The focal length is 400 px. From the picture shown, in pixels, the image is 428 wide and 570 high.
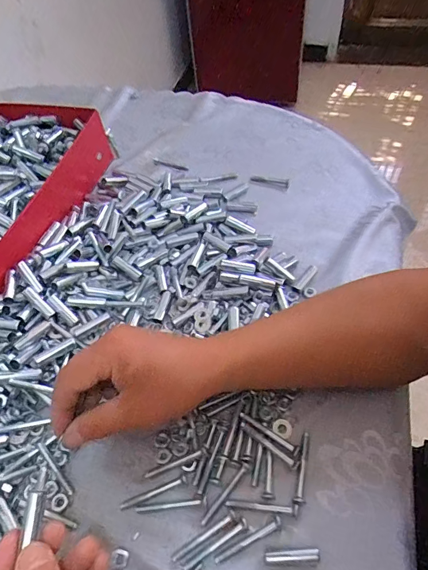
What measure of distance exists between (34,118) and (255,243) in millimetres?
366

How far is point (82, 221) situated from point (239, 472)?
342 millimetres

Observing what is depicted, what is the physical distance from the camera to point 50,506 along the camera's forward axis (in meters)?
0.322

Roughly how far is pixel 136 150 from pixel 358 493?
0.539 meters

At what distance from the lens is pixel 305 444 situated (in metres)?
0.338

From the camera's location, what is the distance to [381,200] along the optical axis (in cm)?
51.0

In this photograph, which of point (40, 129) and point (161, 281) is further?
point (40, 129)

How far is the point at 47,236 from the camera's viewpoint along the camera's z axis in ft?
1.538

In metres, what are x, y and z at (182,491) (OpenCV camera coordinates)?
(-0.026, 0.167, 0.321)

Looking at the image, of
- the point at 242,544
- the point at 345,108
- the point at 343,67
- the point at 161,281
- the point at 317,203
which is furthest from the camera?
the point at 343,67

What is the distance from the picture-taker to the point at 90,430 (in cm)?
29.3

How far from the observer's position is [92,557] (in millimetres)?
246

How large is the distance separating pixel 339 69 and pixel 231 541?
8.519ft

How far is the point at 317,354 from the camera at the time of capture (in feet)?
1.089

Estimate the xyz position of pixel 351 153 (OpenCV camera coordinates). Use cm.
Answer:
(20.2, -19.2, 58.2)

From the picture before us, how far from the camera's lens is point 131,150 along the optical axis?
622mm

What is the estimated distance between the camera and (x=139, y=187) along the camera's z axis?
55.2cm

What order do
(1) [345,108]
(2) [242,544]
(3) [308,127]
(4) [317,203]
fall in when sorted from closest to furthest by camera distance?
(2) [242,544], (4) [317,203], (3) [308,127], (1) [345,108]

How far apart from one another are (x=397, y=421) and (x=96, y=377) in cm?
26.2

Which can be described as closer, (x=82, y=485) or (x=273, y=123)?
(x=82, y=485)

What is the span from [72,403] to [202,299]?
0.183 metres

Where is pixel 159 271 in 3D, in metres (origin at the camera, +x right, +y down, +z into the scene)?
(-0.064, -0.016, 0.461)

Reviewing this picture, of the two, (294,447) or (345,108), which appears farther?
(345,108)
